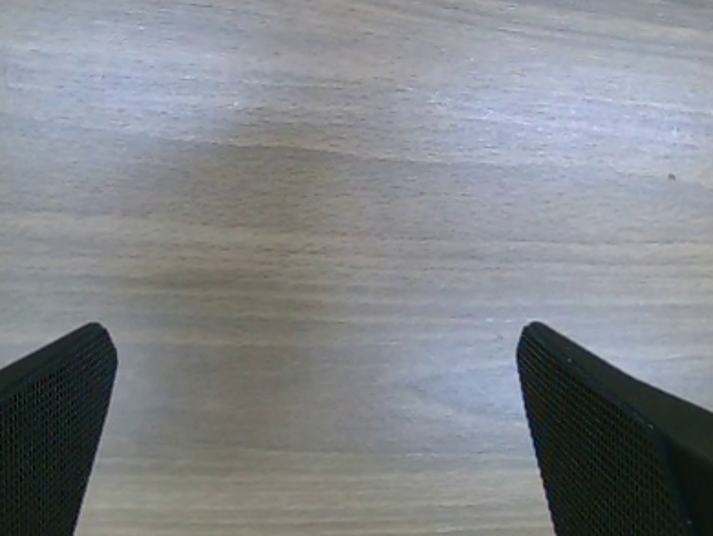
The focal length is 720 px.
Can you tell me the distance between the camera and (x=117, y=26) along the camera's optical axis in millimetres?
218

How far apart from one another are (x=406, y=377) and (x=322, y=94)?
0.336 ft

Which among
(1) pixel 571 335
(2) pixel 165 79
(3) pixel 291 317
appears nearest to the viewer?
(2) pixel 165 79

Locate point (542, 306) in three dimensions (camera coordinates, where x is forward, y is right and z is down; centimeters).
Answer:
(26.0, 6.7, 1.4)

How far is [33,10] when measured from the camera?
0.698ft

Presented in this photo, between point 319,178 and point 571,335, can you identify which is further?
point 571,335

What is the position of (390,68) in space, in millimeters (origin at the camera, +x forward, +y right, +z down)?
(235, 11, -66)

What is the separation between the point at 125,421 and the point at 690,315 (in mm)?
209

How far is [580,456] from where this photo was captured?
0.371ft

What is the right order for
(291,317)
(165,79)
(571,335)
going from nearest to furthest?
(165,79), (291,317), (571,335)

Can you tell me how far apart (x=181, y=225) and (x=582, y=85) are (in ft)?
0.48

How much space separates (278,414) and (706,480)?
0.19 m

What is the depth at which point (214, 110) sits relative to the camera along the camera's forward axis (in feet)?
0.75

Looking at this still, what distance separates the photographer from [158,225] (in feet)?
0.76

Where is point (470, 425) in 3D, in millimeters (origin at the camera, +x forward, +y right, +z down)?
(264, 42, 57)

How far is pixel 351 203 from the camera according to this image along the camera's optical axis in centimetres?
24.1

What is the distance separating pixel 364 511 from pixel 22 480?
173mm

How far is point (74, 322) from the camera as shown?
0.759 feet

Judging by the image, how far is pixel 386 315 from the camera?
0.25 meters

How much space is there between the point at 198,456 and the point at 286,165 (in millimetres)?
104

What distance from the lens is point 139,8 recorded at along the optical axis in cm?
21.8

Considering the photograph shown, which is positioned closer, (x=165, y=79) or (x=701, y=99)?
(x=165, y=79)

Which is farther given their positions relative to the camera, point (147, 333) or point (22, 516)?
point (147, 333)
